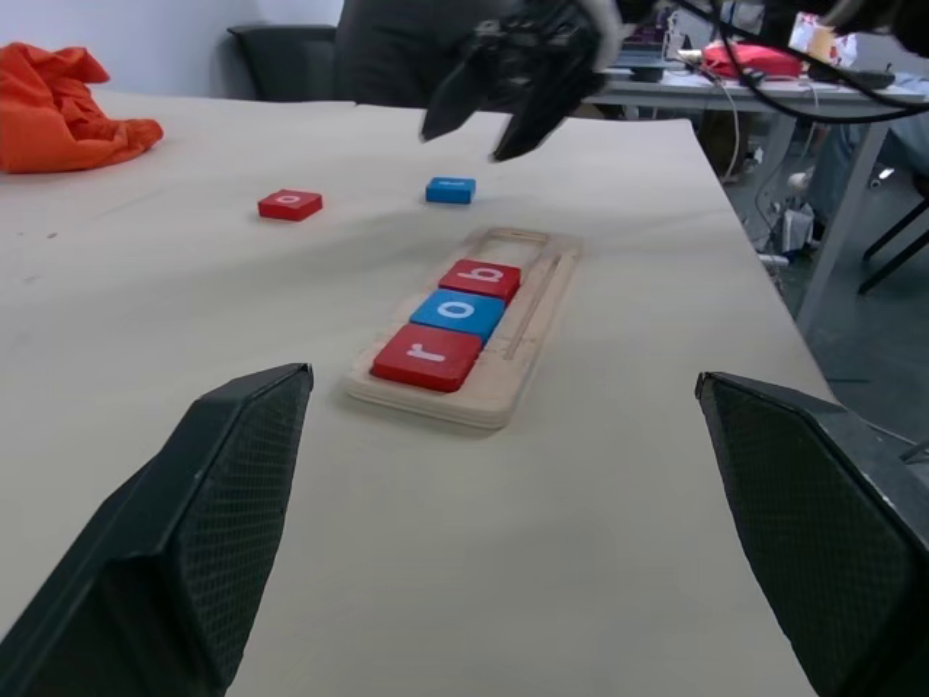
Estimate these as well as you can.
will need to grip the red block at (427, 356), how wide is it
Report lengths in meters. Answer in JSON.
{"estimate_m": 0.034}
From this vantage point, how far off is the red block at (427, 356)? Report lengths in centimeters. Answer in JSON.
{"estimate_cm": 20.9}
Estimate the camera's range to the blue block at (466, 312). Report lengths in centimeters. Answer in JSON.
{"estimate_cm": 23.7}
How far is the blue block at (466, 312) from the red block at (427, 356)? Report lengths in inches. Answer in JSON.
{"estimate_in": 1.4}
